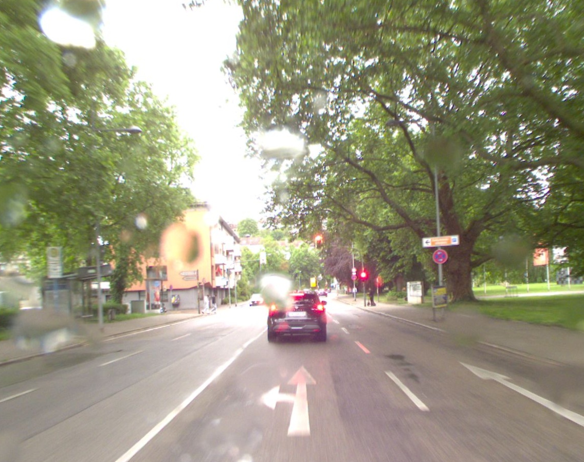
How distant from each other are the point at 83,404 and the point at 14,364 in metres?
7.59

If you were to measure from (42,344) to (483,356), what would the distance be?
14.4m

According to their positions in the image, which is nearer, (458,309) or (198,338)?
(198,338)

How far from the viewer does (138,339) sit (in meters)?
18.9

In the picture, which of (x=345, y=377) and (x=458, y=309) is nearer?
(x=345, y=377)

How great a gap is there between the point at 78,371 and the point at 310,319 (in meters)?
6.43

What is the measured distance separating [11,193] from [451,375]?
774 inches

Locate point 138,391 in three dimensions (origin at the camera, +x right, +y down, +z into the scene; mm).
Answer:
(-2470, 2564, 7844)

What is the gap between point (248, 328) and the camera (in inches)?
825

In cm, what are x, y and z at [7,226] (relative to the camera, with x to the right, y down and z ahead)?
(-1413, -17, 2522)

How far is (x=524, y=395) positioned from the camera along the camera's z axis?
22.2 ft

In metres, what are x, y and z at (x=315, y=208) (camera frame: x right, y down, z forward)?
(1.68, -1.47, 34.55)

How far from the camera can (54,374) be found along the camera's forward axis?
10623mm

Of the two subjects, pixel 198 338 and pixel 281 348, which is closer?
pixel 281 348

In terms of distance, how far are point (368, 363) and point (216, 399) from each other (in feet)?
14.4

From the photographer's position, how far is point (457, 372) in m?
8.78

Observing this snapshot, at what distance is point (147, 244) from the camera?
33790mm

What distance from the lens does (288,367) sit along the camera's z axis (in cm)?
995

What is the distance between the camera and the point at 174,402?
22.5 feet

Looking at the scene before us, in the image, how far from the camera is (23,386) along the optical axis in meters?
9.23

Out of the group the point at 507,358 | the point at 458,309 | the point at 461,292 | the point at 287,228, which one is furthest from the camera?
the point at 287,228

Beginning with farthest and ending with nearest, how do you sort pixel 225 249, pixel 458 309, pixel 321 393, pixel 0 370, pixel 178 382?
1. pixel 225 249
2. pixel 458 309
3. pixel 0 370
4. pixel 178 382
5. pixel 321 393

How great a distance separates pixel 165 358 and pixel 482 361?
7.47m
